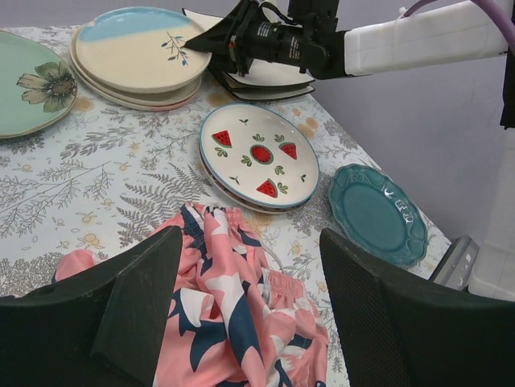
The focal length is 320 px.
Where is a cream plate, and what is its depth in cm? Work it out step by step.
Position in the image: (254, 152)
Endpoints: (207, 117), (311, 195)
Apparent size = sqrt((311 - 207)^2 + (195 - 117)^2) = 130 px
Actual size: about 20.3 cm
Distance from the camera = focal length * actual size / apparent size = 320 * 20.3 / 130 = 50.0 cm
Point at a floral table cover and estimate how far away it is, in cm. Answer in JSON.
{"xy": [95, 181], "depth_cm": 39.4}
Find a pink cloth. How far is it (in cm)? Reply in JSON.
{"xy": [245, 326], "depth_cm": 25.7}
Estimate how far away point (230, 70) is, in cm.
53.0
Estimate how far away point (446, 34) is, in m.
0.322
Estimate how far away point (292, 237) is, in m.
0.468
